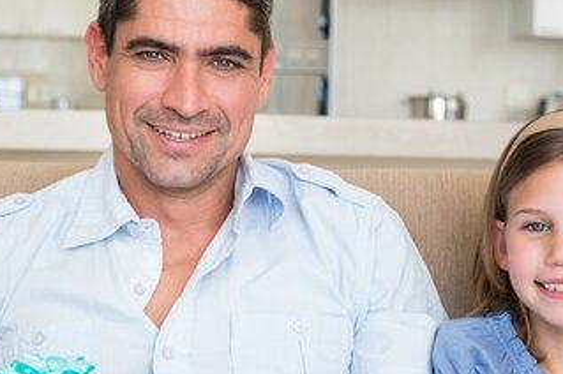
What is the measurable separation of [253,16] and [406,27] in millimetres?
4856

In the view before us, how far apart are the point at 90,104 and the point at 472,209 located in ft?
16.9

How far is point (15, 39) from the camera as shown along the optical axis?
6.82 meters

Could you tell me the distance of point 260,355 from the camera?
1.62 m

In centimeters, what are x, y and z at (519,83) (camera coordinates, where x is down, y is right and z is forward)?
(-48, 110, 648)

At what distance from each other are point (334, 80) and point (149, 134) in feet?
14.5

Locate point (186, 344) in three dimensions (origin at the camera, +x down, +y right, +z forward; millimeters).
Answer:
(186, -112, 1606)

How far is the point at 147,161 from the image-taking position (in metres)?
1.68

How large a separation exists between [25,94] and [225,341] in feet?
17.3

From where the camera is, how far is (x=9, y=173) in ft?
6.19

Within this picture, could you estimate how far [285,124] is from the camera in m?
3.74

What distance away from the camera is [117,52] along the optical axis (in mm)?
1698

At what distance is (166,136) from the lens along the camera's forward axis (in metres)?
1.67

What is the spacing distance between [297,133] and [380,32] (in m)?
2.76

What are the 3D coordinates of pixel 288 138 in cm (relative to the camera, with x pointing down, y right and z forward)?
(-13, 2, 375)

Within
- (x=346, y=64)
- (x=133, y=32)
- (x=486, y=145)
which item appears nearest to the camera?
(x=133, y=32)

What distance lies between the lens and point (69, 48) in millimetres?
6869

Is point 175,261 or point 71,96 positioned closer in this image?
point 175,261

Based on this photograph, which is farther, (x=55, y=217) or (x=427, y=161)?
(x=427, y=161)

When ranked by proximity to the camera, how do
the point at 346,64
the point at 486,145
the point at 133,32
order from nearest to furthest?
the point at 133,32
the point at 486,145
the point at 346,64

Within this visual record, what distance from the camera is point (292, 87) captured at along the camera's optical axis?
19.8ft

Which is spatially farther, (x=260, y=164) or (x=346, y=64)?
(x=346, y=64)

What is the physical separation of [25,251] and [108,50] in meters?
0.28
